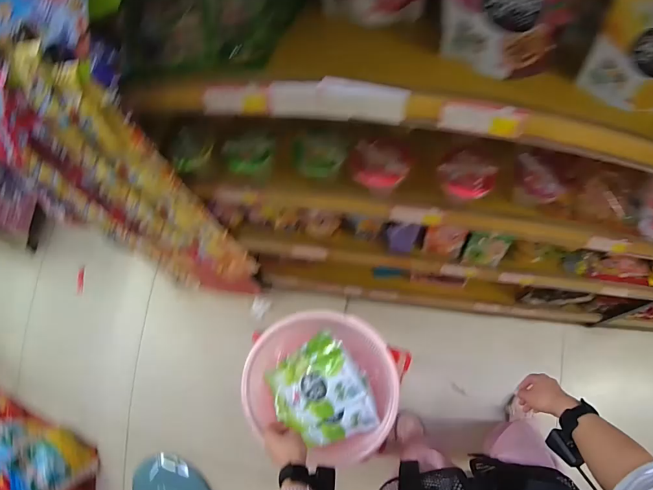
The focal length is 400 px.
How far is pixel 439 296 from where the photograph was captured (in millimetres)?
1175

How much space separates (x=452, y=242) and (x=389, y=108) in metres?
0.468

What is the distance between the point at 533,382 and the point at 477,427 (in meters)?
0.577

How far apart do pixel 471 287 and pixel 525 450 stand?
59.7 cm

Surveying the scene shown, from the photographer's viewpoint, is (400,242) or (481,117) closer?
(481,117)

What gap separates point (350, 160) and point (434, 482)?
0.489m

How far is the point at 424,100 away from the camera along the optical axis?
1.317 ft

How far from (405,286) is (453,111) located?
83.3cm

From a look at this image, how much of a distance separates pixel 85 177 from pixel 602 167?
774 mm

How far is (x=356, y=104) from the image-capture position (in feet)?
1.398

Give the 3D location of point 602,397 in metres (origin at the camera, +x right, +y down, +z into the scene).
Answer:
(0.956, 0.546, 1.087)

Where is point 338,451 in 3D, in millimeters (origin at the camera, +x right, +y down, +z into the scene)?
(13, 430, 758)

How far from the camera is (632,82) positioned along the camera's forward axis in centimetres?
31.9

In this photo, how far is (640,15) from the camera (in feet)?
0.815

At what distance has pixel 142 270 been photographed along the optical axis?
1.445m

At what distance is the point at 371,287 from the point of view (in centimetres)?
123.4

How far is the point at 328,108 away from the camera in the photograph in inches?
17.48

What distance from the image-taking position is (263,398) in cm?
80.6

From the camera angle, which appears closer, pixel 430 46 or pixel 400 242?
pixel 430 46

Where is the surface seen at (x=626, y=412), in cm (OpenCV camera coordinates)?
(105.0, 60.8, 103.5)
